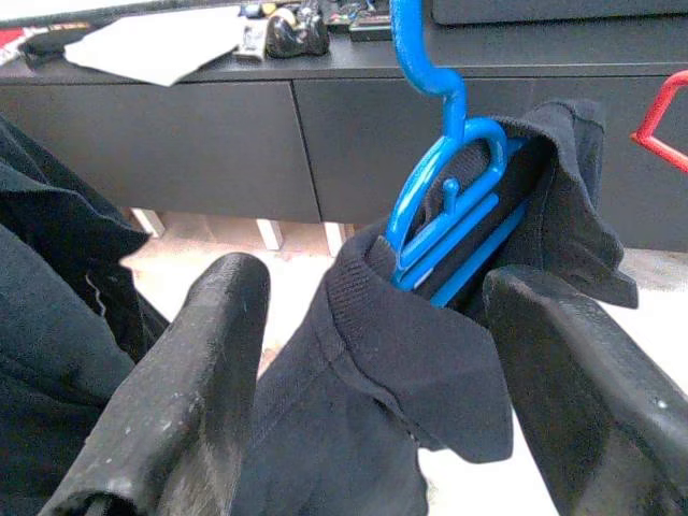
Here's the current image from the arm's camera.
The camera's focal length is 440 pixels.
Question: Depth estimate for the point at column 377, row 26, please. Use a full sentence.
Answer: Along the camera's viewing axis, the point at column 377, row 26 is 751 millimeters out.

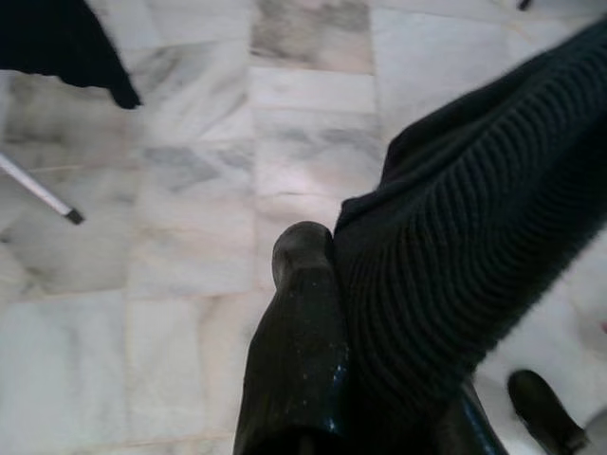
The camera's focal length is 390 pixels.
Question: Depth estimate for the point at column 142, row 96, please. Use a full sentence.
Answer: Along the camera's viewing axis, the point at column 142, row 96 is 958 millimeters out.

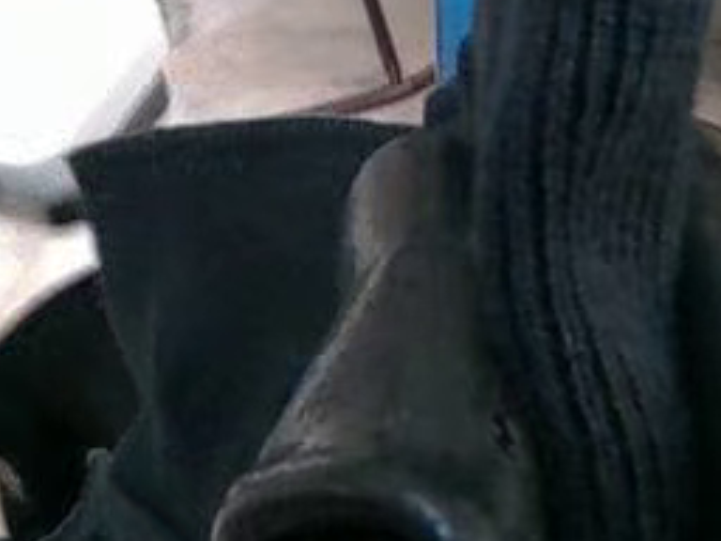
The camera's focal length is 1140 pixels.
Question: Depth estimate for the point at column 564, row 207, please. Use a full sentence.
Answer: Along the camera's viewing axis, the point at column 564, row 207 is 62 millimeters out.

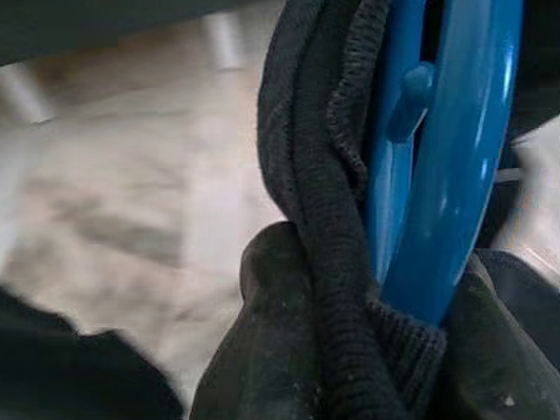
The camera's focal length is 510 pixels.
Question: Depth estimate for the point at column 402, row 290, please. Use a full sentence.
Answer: Along the camera's viewing axis, the point at column 402, row 290 is 62 millimeters out.

